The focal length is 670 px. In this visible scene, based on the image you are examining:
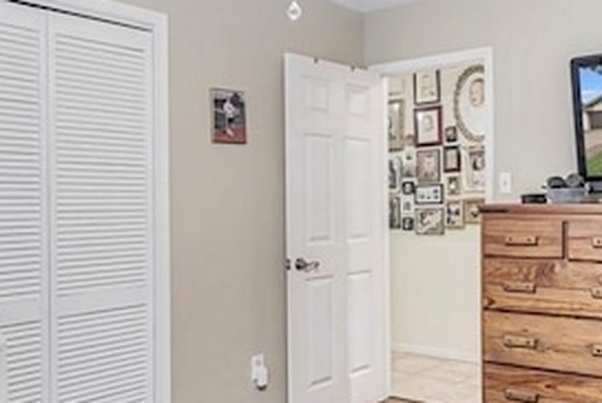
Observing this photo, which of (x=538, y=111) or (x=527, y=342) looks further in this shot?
(x=538, y=111)

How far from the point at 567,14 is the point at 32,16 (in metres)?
2.41

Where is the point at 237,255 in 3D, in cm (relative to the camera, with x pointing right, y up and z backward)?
(-29, -28, -349)

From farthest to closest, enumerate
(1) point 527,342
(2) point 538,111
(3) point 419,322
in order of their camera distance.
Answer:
(3) point 419,322
(2) point 538,111
(1) point 527,342

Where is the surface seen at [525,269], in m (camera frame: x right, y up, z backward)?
(1.01, -0.30, -2.87)

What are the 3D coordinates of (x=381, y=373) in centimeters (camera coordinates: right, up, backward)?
(52, -108, -418)

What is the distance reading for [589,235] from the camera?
2678mm

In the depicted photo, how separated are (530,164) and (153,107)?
6.15ft

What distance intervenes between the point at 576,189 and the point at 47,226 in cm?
226

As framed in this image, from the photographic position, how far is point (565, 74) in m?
3.28

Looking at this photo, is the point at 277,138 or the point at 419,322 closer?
the point at 277,138

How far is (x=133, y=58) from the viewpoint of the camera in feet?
10.4

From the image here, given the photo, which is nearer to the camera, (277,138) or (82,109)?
(82,109)

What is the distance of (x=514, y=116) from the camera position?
349cm

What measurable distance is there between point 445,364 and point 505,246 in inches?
97.7

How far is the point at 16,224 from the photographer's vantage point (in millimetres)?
2796

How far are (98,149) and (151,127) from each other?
27cm

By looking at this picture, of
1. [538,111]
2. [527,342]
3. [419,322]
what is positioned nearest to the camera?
[527,342]

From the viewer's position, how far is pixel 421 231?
5575mm

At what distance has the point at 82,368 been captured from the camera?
2.97m

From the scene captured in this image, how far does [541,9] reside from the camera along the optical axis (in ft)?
11.1

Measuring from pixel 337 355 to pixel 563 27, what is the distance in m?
2.18

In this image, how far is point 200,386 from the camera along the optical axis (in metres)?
3.33
